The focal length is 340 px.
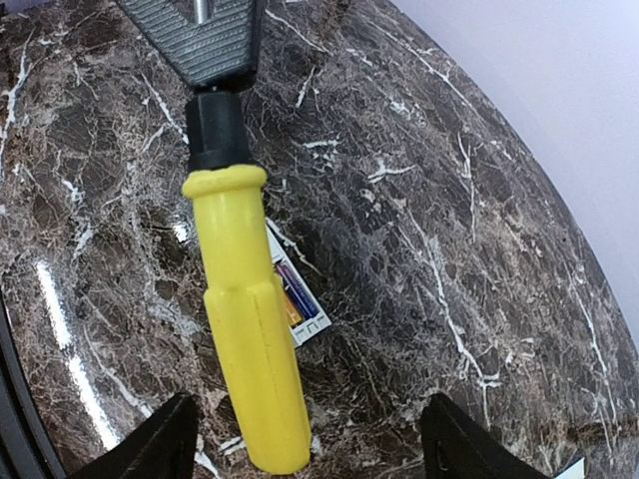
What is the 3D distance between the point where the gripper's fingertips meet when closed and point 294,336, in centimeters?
13.2

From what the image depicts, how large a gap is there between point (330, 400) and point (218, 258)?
203 millimetres

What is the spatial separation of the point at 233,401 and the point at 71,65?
0.404 metres

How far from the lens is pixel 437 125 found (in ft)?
1.363

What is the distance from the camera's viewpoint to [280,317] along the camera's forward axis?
7.4 cm

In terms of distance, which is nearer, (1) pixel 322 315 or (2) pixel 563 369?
(1) pixel 322 315

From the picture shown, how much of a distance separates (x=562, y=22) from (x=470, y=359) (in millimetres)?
536

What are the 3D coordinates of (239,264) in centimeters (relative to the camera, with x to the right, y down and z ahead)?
(-1.4, 0.5, 6.9)

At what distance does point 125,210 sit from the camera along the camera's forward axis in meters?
0.245

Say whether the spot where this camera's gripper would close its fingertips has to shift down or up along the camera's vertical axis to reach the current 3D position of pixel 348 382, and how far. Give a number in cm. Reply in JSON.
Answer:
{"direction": "down", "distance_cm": 5.6}

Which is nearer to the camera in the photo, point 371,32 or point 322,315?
point 322,315

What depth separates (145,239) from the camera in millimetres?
241

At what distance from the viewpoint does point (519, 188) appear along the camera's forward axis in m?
0.423

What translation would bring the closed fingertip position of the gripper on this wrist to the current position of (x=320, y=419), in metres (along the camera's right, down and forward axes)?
(0.008, 0.078, 0.132)

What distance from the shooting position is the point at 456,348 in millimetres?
283

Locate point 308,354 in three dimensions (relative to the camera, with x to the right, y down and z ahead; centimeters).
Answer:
(-0.1, 8.4, 24.4)

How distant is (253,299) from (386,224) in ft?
0.861

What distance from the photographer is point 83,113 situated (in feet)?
0.876

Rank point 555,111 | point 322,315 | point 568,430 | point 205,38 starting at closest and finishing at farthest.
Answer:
point 205,38 < point 322,315 < point 568,430 < point 555,111

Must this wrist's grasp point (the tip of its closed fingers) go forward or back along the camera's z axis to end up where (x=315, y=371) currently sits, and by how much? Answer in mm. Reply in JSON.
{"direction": "forward", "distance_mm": 146}

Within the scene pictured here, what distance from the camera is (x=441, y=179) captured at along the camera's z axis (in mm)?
370

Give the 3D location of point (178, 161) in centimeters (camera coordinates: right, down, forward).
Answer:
(-11.4, -6.9, 27.8)

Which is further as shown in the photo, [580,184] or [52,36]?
[580,184]

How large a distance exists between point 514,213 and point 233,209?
434 mm

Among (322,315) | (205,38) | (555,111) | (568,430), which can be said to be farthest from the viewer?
(555,111)

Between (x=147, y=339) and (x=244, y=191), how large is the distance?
192 mm

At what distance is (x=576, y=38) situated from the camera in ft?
1.185
